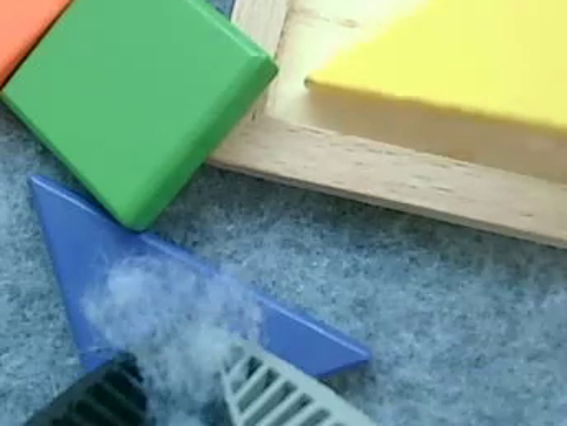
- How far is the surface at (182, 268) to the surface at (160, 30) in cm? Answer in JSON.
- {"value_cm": 3.8}
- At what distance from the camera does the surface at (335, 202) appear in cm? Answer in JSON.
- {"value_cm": 13.2}
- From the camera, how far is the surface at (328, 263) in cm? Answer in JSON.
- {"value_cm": 13.1}
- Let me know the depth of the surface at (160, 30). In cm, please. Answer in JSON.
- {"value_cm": 11.9}
